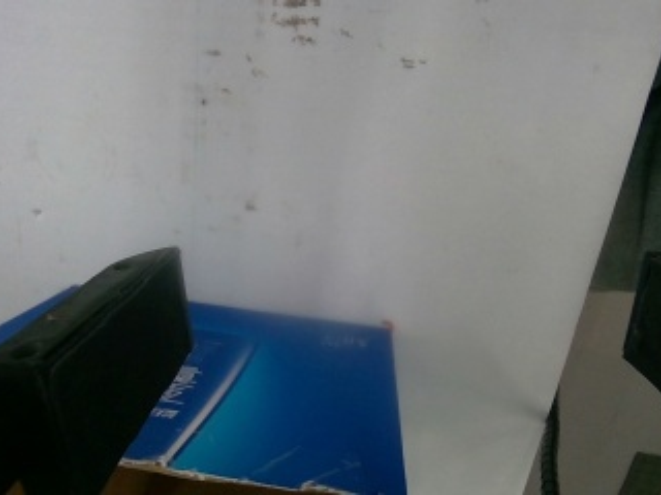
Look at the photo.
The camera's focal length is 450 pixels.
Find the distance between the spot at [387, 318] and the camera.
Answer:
Approximately 13.4 inches.
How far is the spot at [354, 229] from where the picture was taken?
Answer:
Approximately 12.7 inches.
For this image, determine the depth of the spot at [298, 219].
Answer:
Estimated at 12.7 inches.
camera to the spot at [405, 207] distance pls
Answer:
It's 12.4 inches away.
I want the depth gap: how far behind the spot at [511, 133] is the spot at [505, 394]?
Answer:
The spot at [505, 394] sits 2.3 inches further back.
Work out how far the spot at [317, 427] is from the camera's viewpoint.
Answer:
I'd say 9.0 inches.
